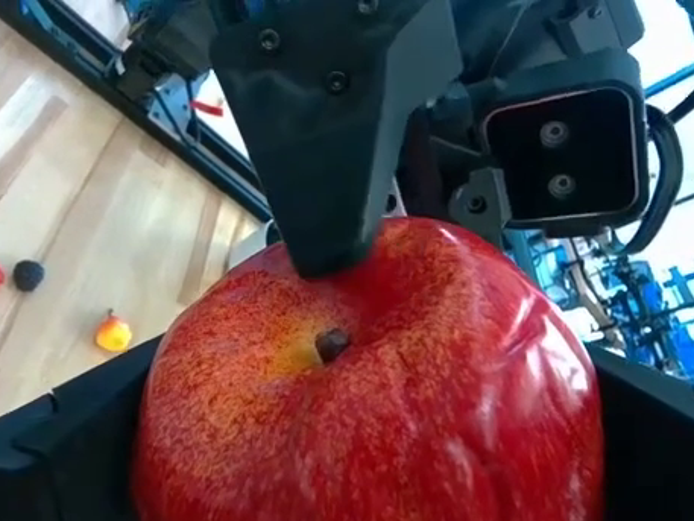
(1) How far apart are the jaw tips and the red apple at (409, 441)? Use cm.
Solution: 4.6cm
